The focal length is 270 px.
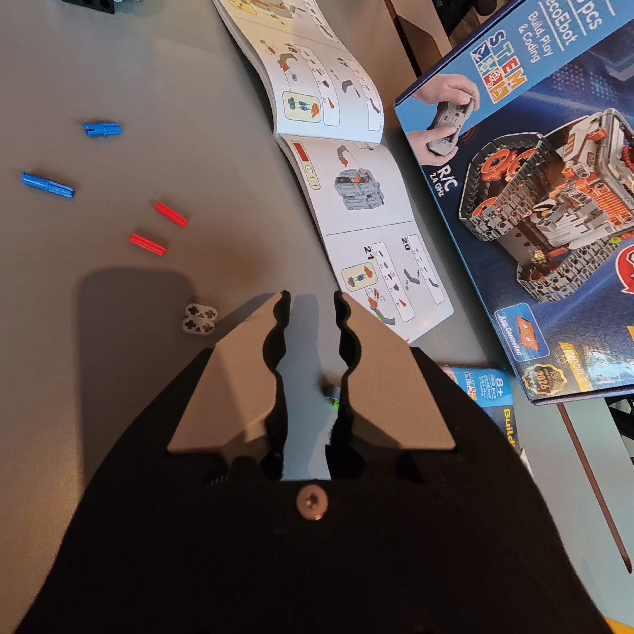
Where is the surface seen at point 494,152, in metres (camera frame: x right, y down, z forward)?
(0.152, -0.141, 0.228)

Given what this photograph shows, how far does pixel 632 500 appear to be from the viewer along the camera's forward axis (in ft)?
1.279

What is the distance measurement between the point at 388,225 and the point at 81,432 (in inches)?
9.60

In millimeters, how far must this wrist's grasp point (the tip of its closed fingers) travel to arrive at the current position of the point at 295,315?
25

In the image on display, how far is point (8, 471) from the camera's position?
0.309 feet

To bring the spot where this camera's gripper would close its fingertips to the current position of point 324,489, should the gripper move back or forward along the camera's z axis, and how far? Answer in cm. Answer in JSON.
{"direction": "back", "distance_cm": 10.1}

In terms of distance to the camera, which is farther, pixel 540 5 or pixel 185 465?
pixel 540 5

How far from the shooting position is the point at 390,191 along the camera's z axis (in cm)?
24.8

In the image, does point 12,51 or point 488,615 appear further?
point 12,51

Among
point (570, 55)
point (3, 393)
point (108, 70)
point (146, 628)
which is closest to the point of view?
point (146, 628)

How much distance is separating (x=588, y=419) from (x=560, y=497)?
0.527 feet

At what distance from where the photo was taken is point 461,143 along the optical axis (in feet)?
0.779

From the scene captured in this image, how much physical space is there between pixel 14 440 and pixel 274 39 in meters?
0.289

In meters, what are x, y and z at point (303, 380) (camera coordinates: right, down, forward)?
(-0.008, 0.039, 0.163)

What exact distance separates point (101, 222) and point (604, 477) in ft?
1.973

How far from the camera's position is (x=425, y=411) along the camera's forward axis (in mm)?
72

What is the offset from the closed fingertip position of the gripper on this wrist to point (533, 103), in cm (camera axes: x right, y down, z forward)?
(17.2, -15.5, 5.7)

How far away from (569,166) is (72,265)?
1.087ft

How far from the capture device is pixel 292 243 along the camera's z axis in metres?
0.184

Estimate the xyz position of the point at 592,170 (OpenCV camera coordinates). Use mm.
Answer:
(209, -111, 202)

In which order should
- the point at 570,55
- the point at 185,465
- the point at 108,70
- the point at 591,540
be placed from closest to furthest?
1. the point at 185,465
2. the point at 108,70
3. the point at 570,55
4. the point at 591,540

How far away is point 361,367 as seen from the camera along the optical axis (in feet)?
0.282

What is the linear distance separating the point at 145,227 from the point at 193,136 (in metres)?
0.072

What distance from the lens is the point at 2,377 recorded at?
0.099 meters

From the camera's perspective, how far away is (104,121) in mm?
139

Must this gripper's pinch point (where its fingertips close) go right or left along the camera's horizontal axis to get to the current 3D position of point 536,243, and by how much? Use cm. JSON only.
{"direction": "right", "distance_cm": 18.8}

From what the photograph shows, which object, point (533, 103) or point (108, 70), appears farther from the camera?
point (533, 103)
